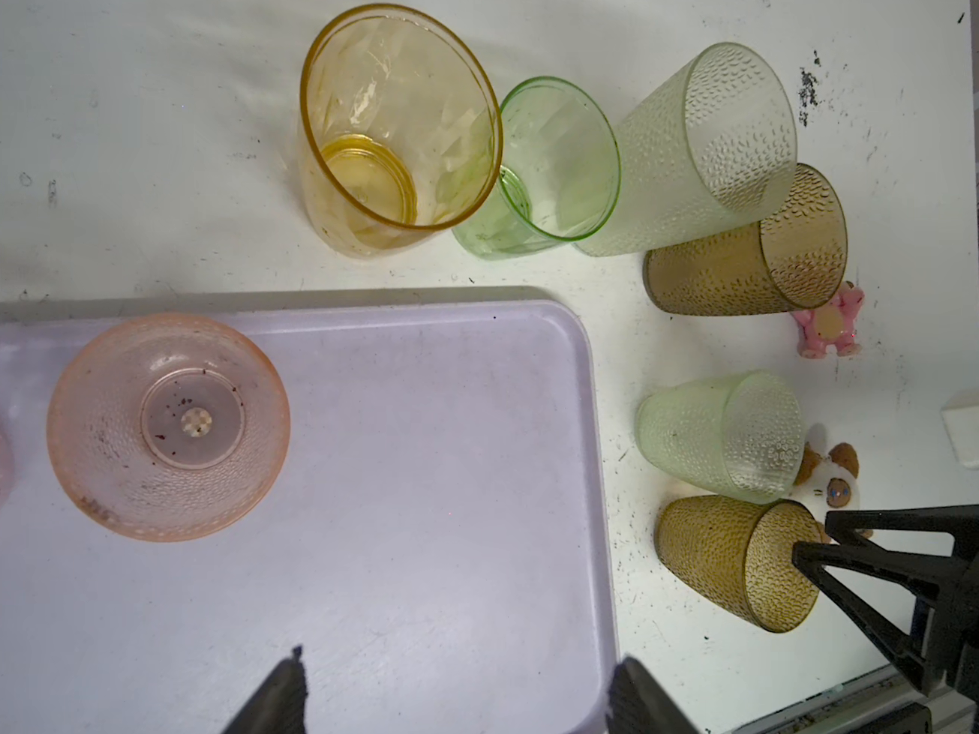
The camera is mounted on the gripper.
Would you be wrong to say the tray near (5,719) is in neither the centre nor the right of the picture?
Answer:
no
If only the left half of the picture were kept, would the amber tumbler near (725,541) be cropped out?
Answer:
yes
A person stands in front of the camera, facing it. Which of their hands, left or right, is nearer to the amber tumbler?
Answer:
left
